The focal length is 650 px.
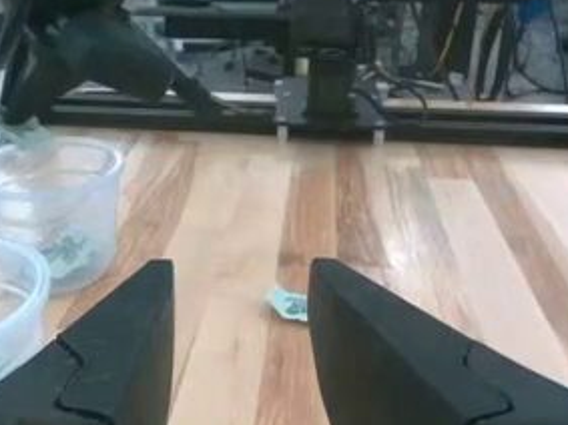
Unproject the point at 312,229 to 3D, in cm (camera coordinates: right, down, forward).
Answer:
(2.0, 1.3, 55.0)

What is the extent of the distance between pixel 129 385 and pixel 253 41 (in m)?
1.257

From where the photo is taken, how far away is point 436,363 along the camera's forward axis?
0.072 m

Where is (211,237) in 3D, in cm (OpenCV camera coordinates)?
(-6.0, 2.0, 52.9)

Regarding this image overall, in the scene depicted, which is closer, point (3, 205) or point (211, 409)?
point (211, 409)

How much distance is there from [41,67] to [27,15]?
0.038 metres

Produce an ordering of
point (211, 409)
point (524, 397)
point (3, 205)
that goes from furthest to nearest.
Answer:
1. point (3, 205)
2. point (211, 409)
3. point (524, 397)

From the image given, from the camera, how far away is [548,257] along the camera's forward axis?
0.529 meters

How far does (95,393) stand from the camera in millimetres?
62

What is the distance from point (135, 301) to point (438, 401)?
40 millimetres

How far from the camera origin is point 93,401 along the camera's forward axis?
6.1 centimetres

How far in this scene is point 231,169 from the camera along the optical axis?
664 mm

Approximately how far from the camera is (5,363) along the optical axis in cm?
27.8

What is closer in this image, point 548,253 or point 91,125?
point 548,253

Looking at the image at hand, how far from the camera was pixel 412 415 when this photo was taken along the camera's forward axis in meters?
0.072

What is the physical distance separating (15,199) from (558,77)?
4.006m

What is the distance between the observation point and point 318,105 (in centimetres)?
75.4

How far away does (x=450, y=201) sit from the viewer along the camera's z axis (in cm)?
61.4

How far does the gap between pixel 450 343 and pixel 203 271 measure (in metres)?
0.410

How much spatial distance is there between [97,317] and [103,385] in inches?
0.66

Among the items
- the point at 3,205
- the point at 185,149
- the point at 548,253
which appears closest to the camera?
the point at 3,205

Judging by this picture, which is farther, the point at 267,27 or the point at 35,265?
the point at 267,27

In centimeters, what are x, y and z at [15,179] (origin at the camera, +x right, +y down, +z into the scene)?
(-19.5, -2.4, 44.8)
